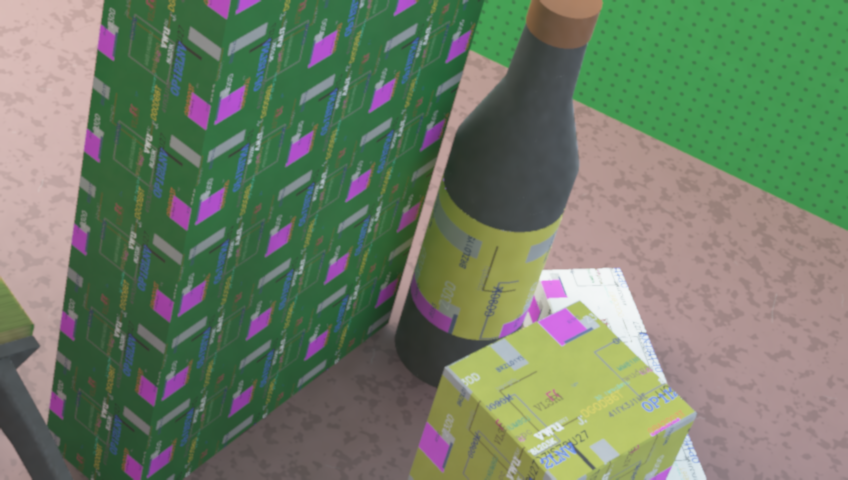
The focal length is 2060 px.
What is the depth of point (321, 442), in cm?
99.1
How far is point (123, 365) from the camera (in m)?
0.882
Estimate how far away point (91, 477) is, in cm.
94.3
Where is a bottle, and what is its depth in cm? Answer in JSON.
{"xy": [499, 198], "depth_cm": 94.0}
